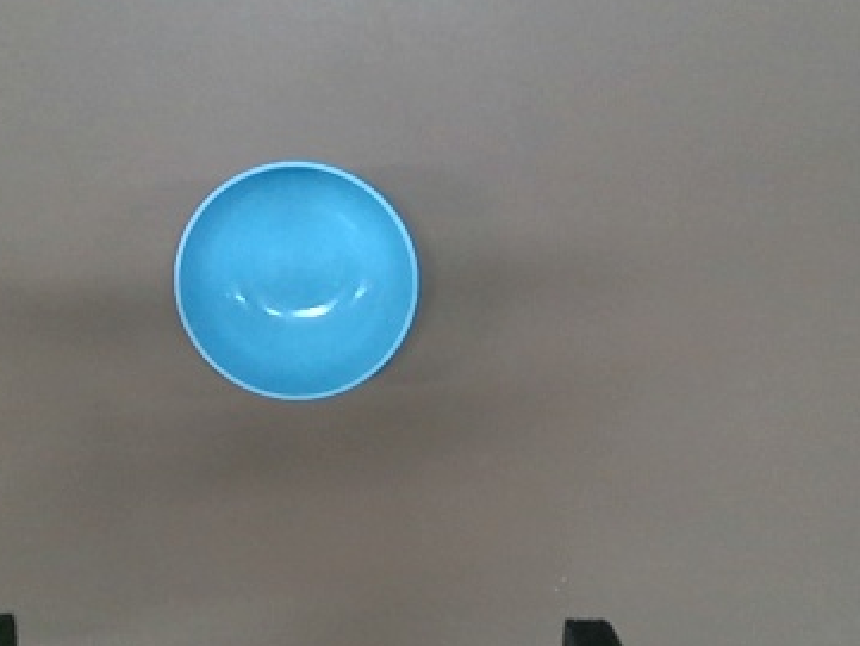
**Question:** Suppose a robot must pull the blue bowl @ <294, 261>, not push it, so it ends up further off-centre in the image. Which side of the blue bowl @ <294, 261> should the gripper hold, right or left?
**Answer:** left

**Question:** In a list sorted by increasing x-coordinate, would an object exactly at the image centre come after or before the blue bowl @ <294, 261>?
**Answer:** after

